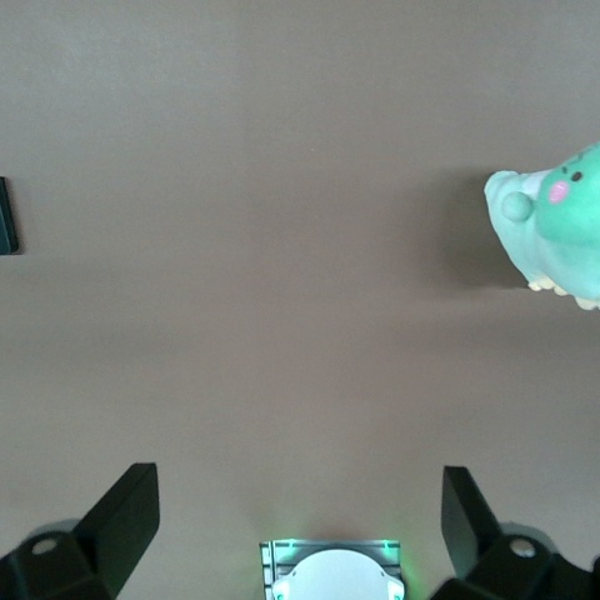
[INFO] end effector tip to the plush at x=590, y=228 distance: 29.8cm
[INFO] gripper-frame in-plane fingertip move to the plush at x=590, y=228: 20.0cm to the right; 9.1cm up
